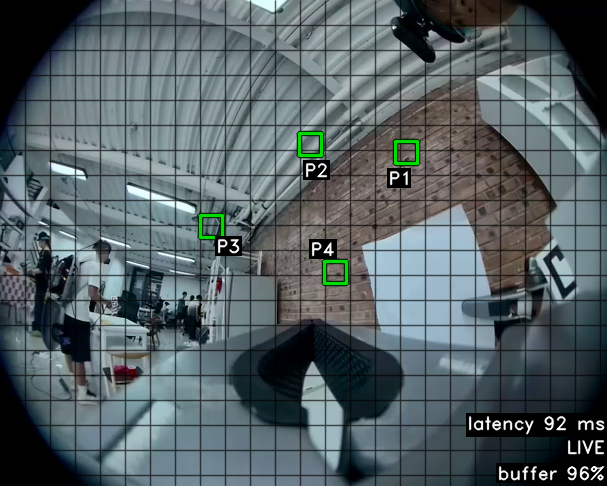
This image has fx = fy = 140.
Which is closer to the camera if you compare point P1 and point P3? point P1
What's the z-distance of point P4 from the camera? 102.3 cm
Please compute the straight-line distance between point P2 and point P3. 283.1 cm
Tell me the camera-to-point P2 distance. 123.4 cm
